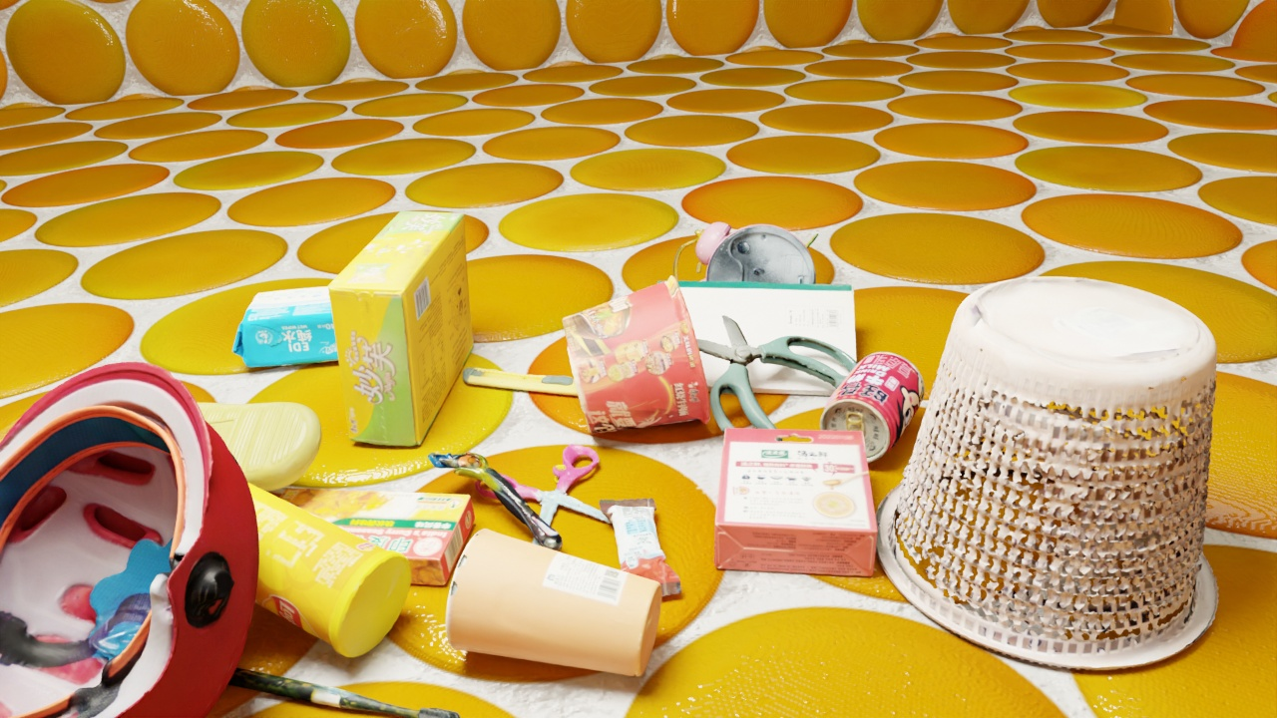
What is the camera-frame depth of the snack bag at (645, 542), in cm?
67.0
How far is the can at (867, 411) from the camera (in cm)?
78.8
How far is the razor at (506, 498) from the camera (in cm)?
71.1
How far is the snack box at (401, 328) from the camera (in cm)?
87.9
